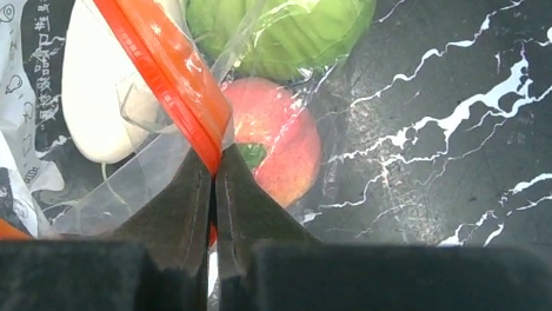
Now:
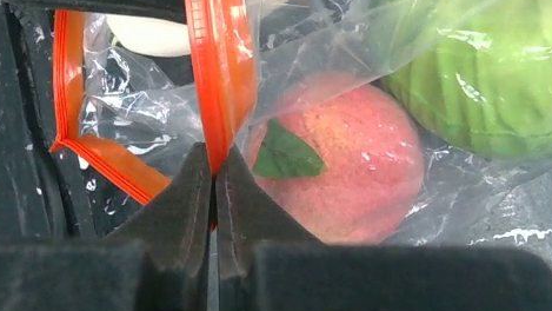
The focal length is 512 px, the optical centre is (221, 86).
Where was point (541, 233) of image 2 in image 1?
[350, 155]
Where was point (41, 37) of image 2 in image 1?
out of view
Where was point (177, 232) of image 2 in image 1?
on the gripper
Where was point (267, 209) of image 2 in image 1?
on the gripper
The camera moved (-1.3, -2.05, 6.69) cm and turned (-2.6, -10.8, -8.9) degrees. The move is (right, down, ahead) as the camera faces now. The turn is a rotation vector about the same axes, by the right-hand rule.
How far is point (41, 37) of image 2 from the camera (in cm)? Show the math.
Same point in image 1: out of view, so can't triangulate
Depth: about 31.5 cm
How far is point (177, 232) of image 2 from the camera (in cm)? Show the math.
Same point in image 1: it moves with the camera, so can't triangulate
Depth: about 8.3 cm
